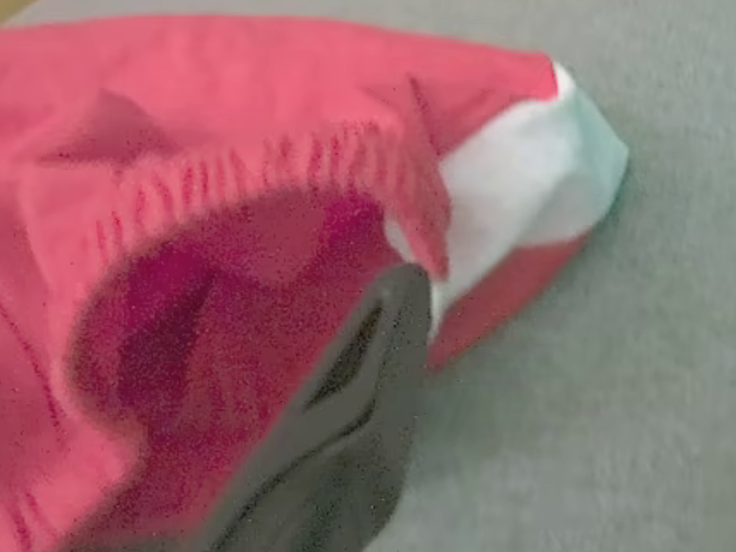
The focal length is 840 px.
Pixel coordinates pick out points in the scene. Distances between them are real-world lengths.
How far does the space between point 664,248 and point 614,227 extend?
14 millimetres

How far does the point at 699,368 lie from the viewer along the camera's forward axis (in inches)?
6.28

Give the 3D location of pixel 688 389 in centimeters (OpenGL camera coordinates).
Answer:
(6.2, -2.3, -15.7)

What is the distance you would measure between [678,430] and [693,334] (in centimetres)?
2.4

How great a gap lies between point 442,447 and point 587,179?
0.061m

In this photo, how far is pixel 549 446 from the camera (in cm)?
15.7

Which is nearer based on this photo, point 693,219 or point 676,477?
point 676,477

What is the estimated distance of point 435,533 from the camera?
15.1 centimetres

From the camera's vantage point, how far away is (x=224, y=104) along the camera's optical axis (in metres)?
0.195

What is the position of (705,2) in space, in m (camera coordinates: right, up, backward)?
(0.109, 0.090, -0.255)

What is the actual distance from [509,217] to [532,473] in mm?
48

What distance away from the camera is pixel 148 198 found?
0.386 feet

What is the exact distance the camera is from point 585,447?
6.09 inches

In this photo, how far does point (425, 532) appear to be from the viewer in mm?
151

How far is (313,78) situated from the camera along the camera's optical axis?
0.630 ft

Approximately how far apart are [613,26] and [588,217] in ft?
0.370

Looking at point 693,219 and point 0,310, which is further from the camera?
point 693,219

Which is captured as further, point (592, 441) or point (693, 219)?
point (693, 219)

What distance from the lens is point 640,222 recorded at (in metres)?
0.191

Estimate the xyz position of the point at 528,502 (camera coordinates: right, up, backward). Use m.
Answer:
(0.028, -0.041, -0.150)

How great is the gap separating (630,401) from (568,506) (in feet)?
0.081
